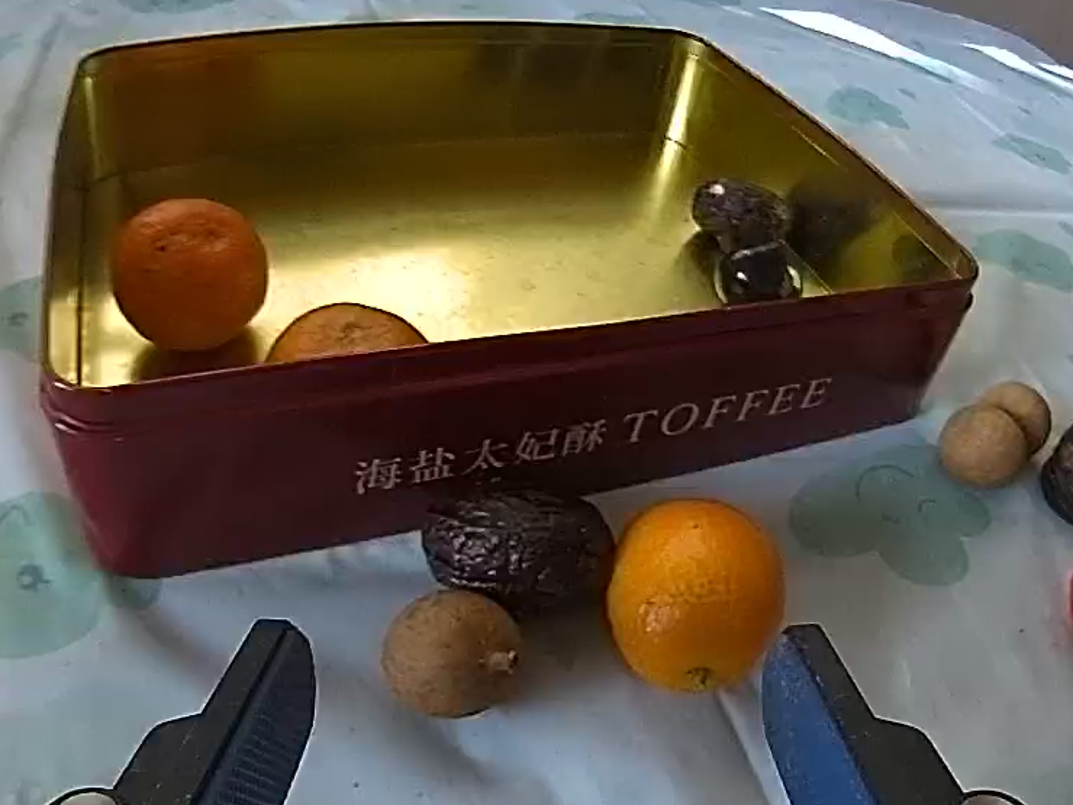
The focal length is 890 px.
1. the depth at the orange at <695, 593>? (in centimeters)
Close to 15.7 cm.
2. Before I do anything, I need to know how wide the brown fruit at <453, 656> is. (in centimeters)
Around 2.5 cm, I'd say.
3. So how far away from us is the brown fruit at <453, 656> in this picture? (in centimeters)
Around 15.1 cm.
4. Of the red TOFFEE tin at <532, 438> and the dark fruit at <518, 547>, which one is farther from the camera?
The red TOFFEE tin lies farther out.
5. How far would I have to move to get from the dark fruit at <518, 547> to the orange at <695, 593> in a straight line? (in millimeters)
Best guess: 33 mm.
